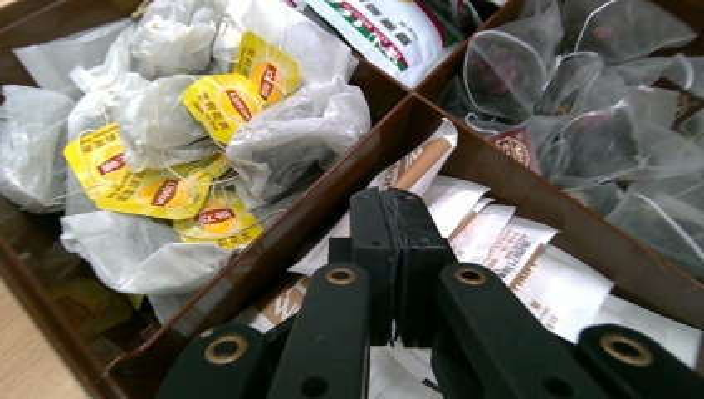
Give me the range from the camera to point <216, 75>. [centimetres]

13.6

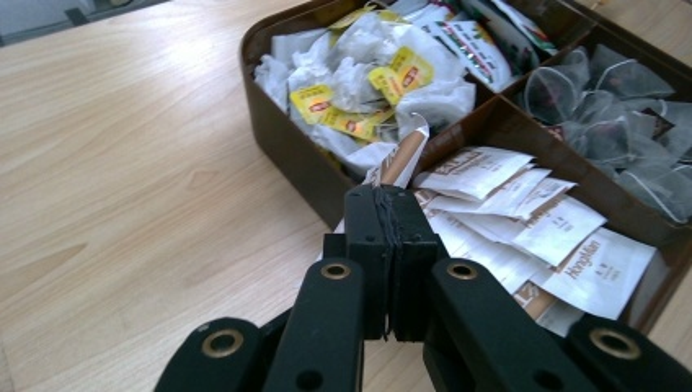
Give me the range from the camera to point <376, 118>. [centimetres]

22.6

